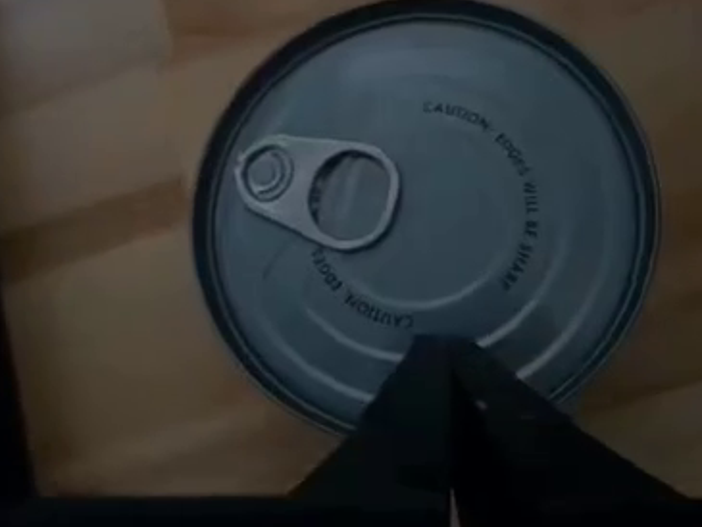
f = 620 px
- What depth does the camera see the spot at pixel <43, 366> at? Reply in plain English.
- About 6.1 in.
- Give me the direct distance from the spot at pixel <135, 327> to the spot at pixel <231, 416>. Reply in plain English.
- Around 1.3 in.
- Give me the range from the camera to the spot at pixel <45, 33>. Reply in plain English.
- It's 6.8 in away.
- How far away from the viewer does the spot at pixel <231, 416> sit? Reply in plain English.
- It's roughly 5.6 in from the lens.
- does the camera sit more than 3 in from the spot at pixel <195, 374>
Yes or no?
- yes
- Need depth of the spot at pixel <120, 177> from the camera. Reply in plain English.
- Roughly 6.3 in from the viewpoint.
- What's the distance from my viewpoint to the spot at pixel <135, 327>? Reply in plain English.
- Maybe 6.0 in.
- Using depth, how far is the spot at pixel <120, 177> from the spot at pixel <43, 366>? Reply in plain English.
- Straight line: 1.9 in.
